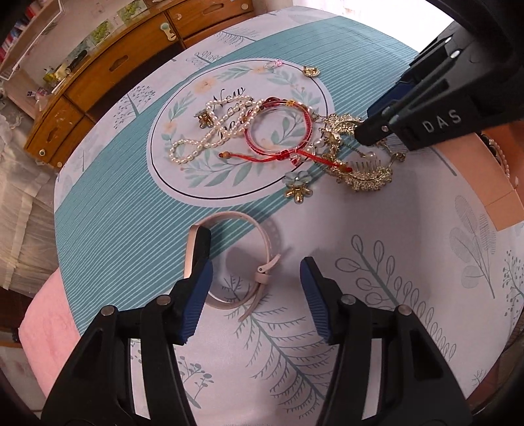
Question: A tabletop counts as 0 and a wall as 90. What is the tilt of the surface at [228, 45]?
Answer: 0°

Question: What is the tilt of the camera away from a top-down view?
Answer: 19°

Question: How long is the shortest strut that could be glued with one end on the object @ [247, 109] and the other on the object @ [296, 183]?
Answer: 5.0 centimeters

